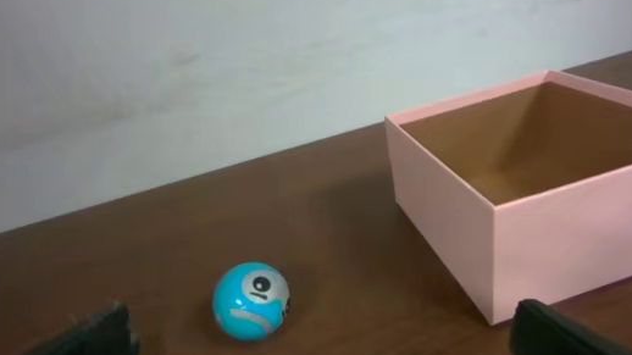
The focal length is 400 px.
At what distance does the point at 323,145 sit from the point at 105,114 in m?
0.312

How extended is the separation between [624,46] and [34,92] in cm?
92.9

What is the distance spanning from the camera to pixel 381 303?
320 millimetres

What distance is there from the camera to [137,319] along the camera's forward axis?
370 mm

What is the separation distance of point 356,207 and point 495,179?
156 millimetres

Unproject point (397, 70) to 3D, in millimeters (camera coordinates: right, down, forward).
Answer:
(126, -166, 613)

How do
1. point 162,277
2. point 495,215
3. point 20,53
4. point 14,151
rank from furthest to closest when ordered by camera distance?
point 14,151
point 20,53
point 162,277
point 495,215

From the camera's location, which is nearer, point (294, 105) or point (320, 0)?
point (320, 0)

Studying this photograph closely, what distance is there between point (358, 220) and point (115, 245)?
0.302 meters

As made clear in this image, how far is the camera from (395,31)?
58.6 centimetres

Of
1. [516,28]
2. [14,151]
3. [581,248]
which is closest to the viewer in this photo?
[581,248]

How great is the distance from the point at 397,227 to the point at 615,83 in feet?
1.494

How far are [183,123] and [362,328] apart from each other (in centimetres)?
41.1

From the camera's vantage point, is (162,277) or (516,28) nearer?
(162,277)

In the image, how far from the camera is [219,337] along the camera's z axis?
328mm

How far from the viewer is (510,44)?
63.2cm

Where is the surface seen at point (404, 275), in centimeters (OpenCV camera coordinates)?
(7.7, 8.5, 34.2)

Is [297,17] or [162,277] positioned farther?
[297,17]

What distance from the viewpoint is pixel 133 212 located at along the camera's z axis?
21.91 inches

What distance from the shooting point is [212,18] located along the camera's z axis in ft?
1.742

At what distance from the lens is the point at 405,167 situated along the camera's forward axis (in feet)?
1.225

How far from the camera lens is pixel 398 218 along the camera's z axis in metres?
0.414

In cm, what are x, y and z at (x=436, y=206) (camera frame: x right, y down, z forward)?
(9.8, 2.4, 32.0)
